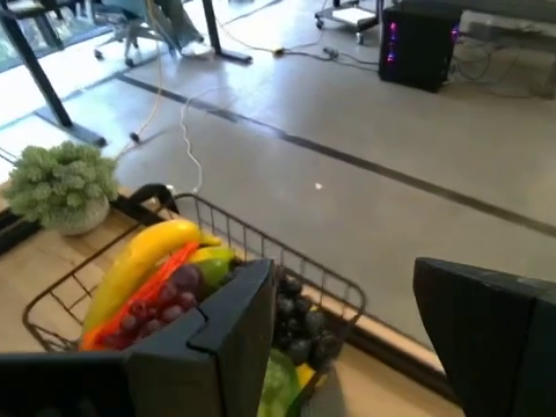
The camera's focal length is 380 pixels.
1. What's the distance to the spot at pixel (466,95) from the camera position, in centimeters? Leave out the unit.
252
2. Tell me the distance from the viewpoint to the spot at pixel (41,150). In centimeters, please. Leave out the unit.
58
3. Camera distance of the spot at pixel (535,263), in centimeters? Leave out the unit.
150
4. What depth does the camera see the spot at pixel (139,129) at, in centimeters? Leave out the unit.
250
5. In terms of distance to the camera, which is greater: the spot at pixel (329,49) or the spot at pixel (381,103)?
spot at pixel (329,49)
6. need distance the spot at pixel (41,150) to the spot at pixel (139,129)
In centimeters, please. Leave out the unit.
204
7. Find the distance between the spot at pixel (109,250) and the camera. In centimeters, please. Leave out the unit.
61
